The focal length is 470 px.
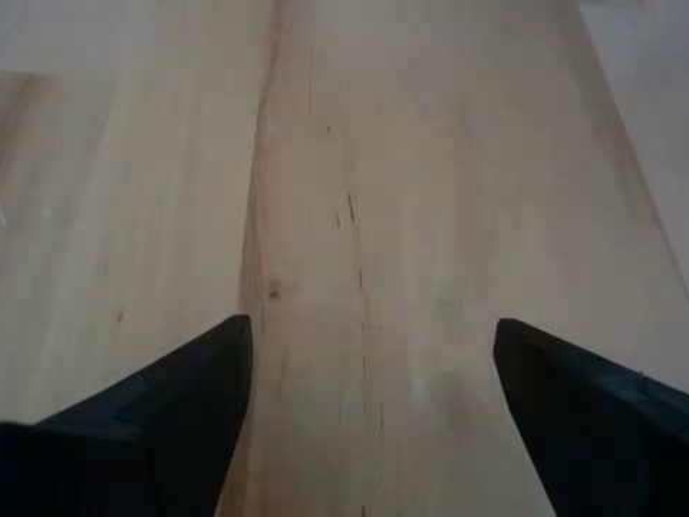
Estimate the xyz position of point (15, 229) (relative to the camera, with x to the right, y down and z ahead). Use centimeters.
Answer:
(-8.6, -0.8, 12.0)

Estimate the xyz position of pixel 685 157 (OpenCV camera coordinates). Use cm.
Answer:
(12.7, -3.8, 17.2)

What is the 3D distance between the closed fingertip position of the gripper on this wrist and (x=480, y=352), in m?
0.030

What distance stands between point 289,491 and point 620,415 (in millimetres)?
68

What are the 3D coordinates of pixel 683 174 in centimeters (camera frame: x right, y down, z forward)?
(12.3, -3.0, 16.7)

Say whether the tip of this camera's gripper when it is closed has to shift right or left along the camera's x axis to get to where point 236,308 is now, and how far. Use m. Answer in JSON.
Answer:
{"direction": "left", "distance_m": 0.037}

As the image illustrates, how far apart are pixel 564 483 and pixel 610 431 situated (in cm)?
1.8

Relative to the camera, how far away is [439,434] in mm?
111

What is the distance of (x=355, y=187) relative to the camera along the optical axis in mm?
143

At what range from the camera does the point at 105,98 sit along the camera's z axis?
0.145 m

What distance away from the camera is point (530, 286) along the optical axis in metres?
0.135

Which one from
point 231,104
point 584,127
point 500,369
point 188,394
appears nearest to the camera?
point 188,394

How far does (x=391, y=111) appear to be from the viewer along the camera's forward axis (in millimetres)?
161

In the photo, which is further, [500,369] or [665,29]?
[665,29]

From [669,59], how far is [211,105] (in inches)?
7.64

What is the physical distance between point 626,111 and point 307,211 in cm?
13.5

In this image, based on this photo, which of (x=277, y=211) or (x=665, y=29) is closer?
(x=277, y=211)

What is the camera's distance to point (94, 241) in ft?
0.398

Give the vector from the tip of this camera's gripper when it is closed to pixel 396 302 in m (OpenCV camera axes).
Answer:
(0.005, -0.008, 0.017)

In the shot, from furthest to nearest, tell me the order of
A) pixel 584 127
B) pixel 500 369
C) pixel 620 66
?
1. pixel 620 66
2. pixel 584 127
3. pixel 500 369

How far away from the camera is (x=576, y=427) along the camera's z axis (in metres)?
0.077

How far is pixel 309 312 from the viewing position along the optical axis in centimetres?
12.1

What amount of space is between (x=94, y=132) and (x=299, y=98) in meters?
0.065

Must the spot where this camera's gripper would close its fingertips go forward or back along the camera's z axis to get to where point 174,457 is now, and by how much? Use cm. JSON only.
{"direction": "back", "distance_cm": 4.4}

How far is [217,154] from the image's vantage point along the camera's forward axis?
141mm
